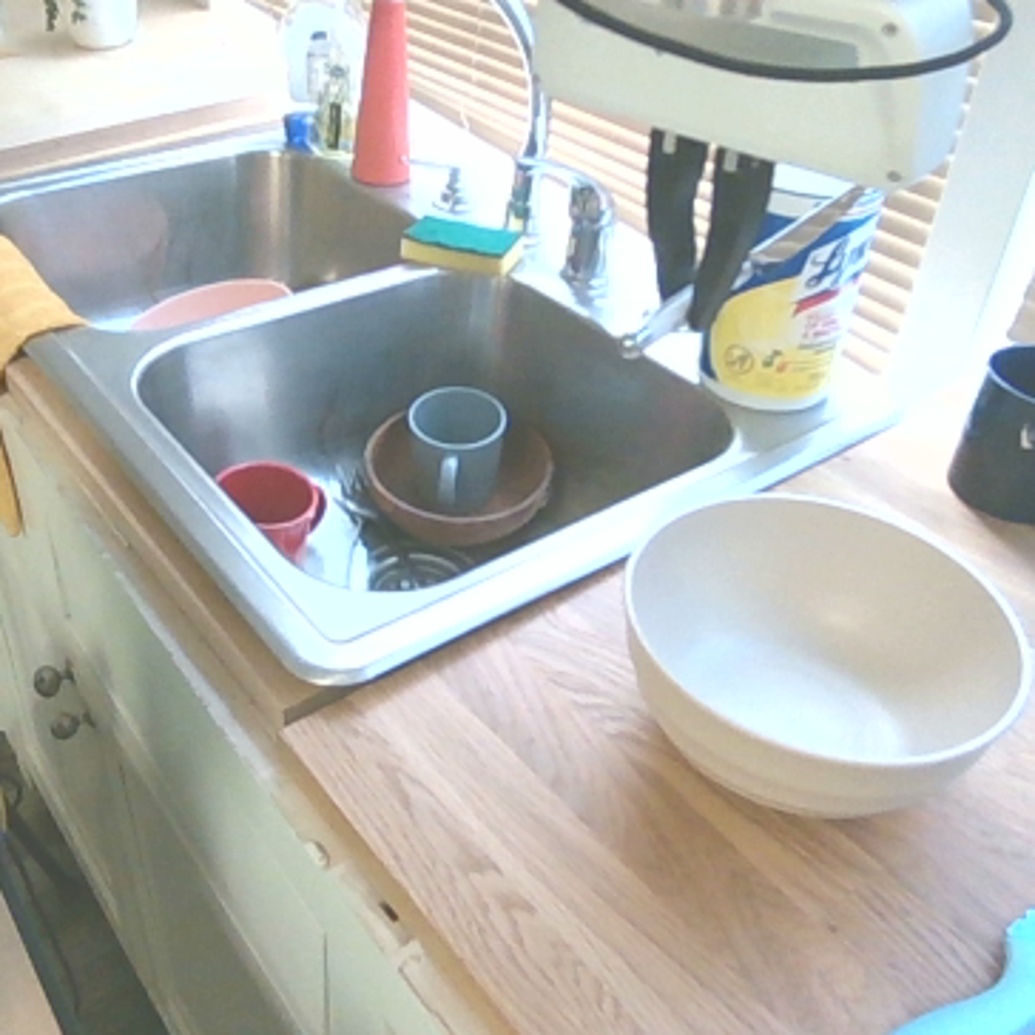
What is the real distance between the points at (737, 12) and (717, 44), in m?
0.014
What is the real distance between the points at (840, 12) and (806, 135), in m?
0.048
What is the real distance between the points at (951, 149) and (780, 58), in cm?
7.5
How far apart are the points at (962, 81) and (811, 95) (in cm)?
5.6
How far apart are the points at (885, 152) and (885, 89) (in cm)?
2.3
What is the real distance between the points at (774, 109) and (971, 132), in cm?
7.3
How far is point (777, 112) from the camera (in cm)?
45.2
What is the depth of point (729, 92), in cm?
46.5
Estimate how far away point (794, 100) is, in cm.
44.5
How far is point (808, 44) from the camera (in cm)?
43.3
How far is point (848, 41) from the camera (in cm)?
42.1
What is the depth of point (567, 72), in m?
0.526
